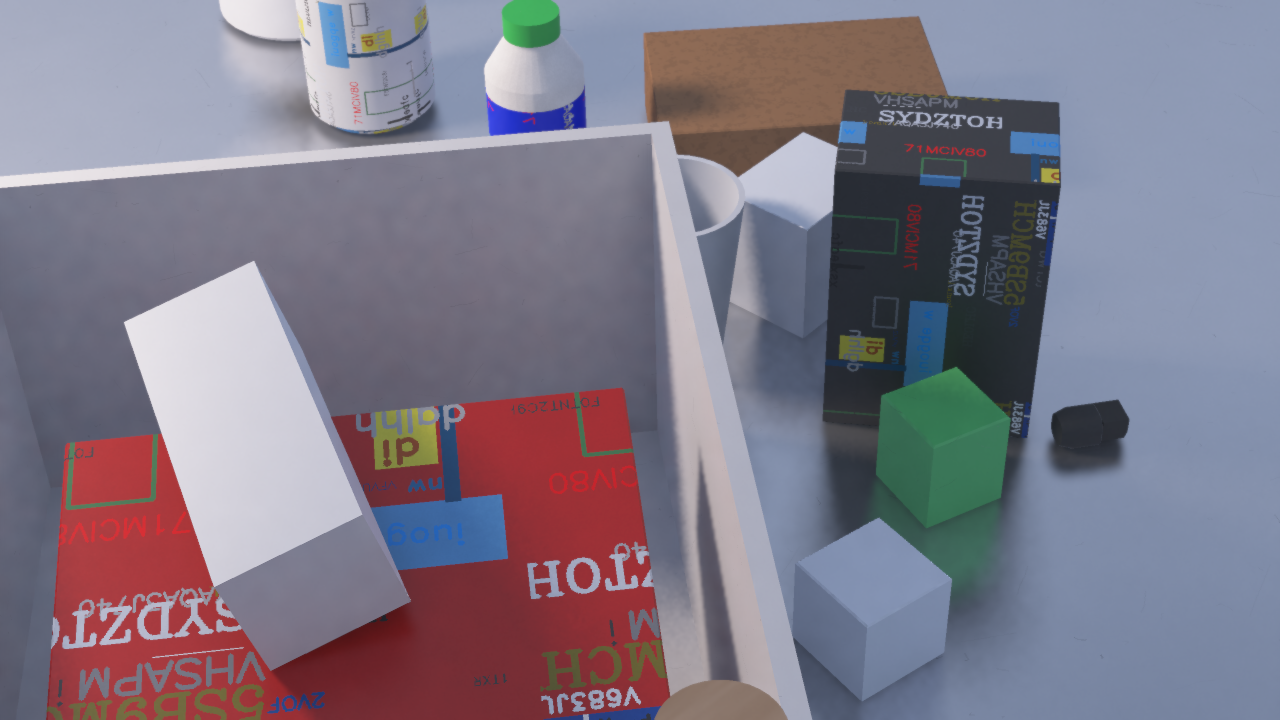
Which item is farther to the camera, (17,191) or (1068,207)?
(1068,207)

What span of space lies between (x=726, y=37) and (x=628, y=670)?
1.765ft

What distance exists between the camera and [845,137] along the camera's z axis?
2.964 ft

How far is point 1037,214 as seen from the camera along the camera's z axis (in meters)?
0.884

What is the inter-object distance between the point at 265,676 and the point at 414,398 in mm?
252

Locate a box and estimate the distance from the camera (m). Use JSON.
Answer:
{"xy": [939, 247], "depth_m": 0.902}

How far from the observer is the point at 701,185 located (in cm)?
99.2

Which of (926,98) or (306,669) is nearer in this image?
(306,669)

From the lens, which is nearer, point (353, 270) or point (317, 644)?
point (317, 644)

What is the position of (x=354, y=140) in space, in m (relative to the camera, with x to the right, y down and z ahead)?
(-0.164, -0.126, 1.174)

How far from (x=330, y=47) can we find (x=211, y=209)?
0.980ft

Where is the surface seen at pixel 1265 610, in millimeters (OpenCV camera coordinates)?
(268, 107, 877)

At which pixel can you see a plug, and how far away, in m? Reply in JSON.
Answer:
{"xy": [1089, 424], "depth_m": 0.949}

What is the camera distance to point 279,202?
2.834 ft

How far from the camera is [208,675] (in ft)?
2.320

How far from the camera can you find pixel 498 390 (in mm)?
943

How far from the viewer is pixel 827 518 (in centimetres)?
92.6

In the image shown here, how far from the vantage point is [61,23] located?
1283 millimetres

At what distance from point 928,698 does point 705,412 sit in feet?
0.579
